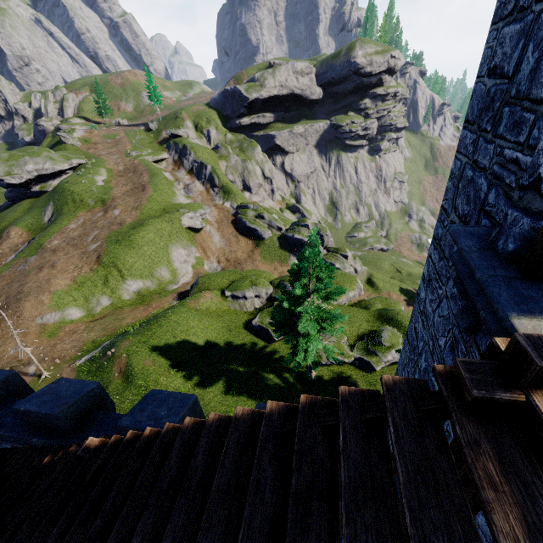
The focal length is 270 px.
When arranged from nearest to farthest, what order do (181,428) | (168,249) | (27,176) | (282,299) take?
1. (181,428)
2. (282,299)
3. (168,249)
4. (27,176)

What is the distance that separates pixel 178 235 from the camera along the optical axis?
124 feet

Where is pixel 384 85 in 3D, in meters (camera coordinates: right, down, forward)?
(29.05, -47.76, 69.62)

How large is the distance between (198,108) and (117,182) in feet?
108

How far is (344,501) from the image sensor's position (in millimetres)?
1686

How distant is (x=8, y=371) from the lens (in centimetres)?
836

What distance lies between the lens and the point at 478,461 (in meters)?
1.48

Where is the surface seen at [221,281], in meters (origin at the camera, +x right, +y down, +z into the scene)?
(-5.74, 1.11, 30.84)

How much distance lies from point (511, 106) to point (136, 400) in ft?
76.8

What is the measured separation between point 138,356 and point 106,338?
755 cm

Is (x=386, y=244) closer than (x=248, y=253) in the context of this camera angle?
No

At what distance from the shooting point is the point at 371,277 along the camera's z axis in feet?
142

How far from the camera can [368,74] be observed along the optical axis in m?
64.6

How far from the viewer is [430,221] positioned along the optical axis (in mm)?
78562

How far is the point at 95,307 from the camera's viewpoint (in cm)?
3050

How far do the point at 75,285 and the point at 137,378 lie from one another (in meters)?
17.5

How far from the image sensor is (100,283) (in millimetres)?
31875

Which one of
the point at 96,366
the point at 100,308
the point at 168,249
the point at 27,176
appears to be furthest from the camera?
the point at 27,176

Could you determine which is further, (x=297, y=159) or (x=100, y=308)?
(x=297, y=159)

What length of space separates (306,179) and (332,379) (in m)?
60.1

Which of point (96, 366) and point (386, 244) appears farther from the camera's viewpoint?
point (386, 244)

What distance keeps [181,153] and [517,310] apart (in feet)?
204

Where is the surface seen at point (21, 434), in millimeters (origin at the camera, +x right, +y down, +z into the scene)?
(-6600, 4314, 7172)
